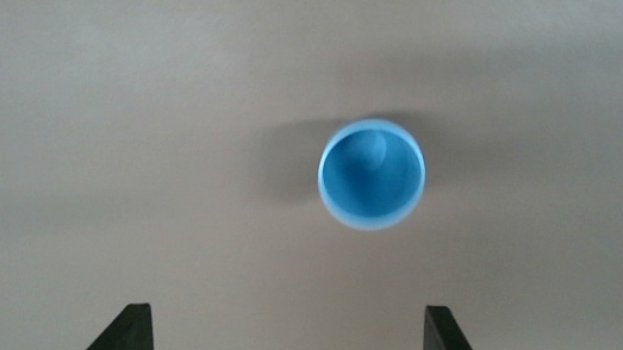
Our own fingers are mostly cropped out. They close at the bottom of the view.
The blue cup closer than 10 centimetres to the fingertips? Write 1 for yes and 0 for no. 0
